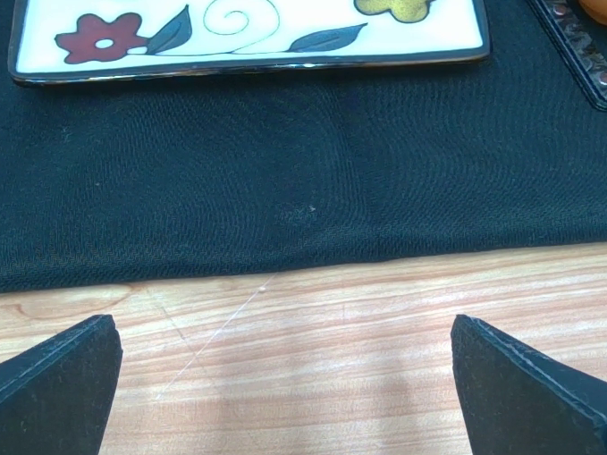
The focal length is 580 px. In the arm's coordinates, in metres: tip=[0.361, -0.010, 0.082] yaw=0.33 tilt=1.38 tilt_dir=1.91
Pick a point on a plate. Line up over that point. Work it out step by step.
Plate: at (133, 12)
Going straight down, the gripper lands at: (288, 402)
Gap right in the picture ≈ -0.075 m
Gap up in the picture ≈ 0.180 m
Picture right, in the arm's axes = (cos(yaw), sin(yaw)) = (cos(0.33), sin(0.33)) = (0.946, 0.324)
Picture up, in the arm's axes = (-sin(yaw), cos(yaw)) = (-0.324, 0.946)
Move = gap right * picture right + gap up * picture up = -0.075 * (0.946, 0.324) + 0.180 * (-0.324, 0.946) = (-0.129, 0.146) m
Target = tip + move = (0.361, -0.010) + (-0.129, 0.146) = (0.232, 0.136) m
Distance to move = sqrt((-0.129)^2 + 0.146^2) = 0.195 m
Lined up already (within 0.02 m)? 0.195 >= 0.02, so no
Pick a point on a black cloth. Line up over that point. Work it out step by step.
Black cloth: at (216, 175)
Going straight down, the gripper lands at: (288, 402)
Gap right in the picture ≈ -0.030 m
Gap up in the picture ≈ 0.088 m
Picture right, in the arm's axes = (cos(yaw), sin(yaw)) = (cos(0.33), sin(0.33)) = (0.946, 0.324)
Picture up, in the arm's axes = (-sin(yaw), cos(yaw)) = (-0.324, 0.946)
Move = gap right * picture right + gap up * picture up = -0.030 * (0.946, 0.324) + 0.088 * (-0.324, 0.946) = (-0.057, 0.074) m
Target = tip + move = (0.361, -0.010) + (-0.057, 0.074) = (0.304, 0.064) m
Distance to move = sqrt((-0.057)^2 + 0.074^2) = 0.093 m
Lined up already (within 0.02 m)? 0.093 >= 0.02, so no
